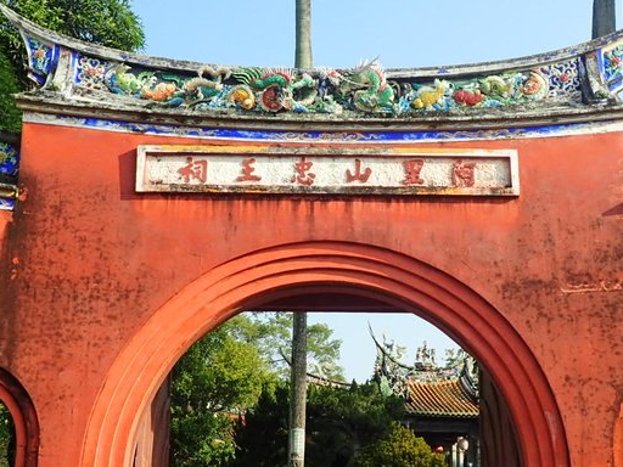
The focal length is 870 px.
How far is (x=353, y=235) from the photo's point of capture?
772cm

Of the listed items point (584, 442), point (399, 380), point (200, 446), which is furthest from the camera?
point (399, 380)

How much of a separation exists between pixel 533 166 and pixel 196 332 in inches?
131

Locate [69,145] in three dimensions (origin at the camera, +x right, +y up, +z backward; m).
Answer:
(-2.13, 0.77, -7.89)

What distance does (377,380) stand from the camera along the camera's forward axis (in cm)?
3246

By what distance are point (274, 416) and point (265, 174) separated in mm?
21232

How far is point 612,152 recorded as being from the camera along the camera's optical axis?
7788 millimetres

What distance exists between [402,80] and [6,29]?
30.4ft

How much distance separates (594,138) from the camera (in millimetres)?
7830

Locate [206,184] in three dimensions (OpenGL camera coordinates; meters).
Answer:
(-0.92, 0.43, -7.78)

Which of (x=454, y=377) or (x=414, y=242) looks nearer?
(x=414, y=242)

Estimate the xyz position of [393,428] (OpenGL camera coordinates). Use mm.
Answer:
(2673, -6349, -28033)

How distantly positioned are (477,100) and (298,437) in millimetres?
11206

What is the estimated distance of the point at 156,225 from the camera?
770 centimetres

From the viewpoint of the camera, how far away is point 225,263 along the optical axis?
7660mm

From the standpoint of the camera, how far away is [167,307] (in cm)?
753

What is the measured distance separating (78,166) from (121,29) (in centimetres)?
891

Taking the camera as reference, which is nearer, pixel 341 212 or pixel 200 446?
pixel 341 212

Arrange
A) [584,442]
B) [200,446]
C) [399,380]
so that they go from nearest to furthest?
[584,442] → [200,446] → [399,380]

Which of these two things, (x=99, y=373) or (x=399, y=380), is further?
(x=399, y=380)

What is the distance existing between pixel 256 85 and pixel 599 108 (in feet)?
10.3

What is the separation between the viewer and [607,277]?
24.4ft

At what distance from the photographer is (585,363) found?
7.24m
